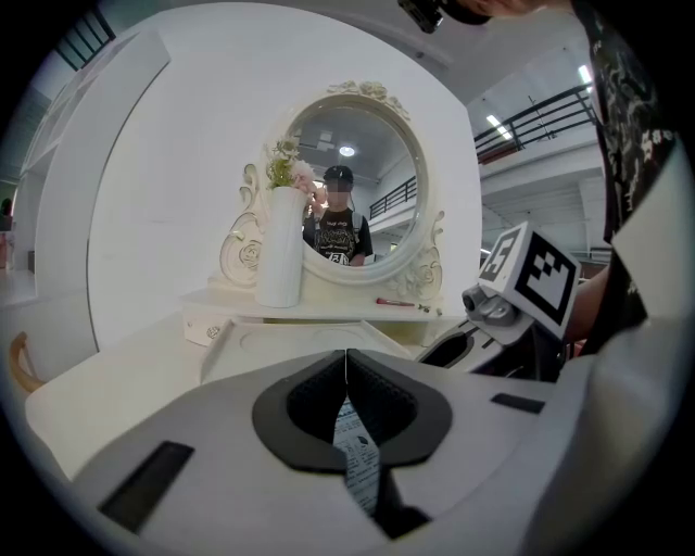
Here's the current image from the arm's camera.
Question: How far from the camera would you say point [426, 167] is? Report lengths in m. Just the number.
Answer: 0.465

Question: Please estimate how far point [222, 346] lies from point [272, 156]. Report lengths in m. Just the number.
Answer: 0.335

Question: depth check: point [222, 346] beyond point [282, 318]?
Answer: no

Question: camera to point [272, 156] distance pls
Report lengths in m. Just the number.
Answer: 0.264

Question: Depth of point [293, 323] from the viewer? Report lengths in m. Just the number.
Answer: 0.292

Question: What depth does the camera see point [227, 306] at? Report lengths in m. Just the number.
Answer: 0.251

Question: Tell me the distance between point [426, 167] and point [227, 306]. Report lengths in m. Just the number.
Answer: 0.675

